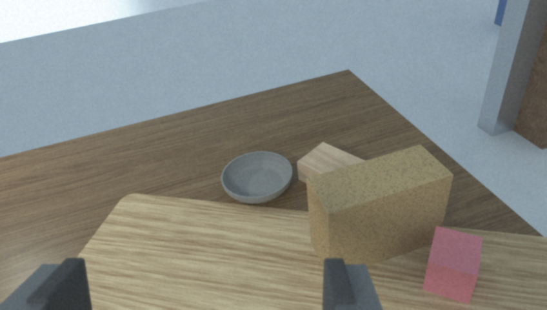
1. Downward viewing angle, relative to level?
~37 deg
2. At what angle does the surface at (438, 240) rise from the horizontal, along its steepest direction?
~0 deg
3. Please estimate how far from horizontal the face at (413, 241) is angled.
~90 deg
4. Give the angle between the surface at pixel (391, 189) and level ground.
~1 deg
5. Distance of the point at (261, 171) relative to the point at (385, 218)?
~21.1 centimetres
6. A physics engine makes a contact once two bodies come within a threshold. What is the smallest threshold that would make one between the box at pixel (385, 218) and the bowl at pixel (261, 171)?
~7.1 centimetres
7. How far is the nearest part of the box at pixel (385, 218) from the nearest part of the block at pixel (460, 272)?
~1.0 centimetres
